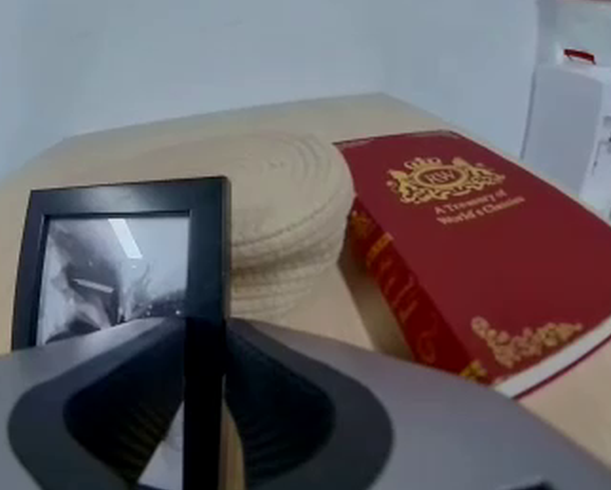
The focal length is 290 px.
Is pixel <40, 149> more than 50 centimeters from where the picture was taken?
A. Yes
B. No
A.

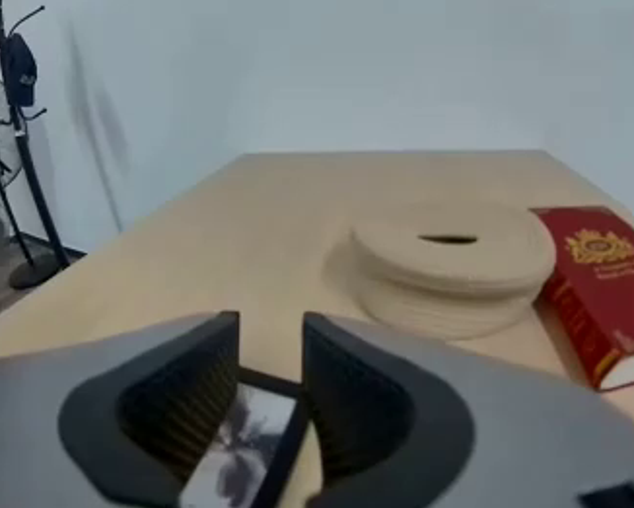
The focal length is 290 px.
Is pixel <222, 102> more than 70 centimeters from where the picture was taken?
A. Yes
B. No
A.

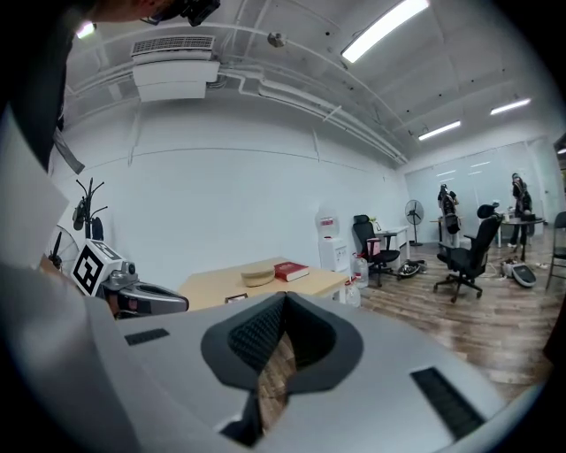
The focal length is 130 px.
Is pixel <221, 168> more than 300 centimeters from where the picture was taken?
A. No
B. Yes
A.

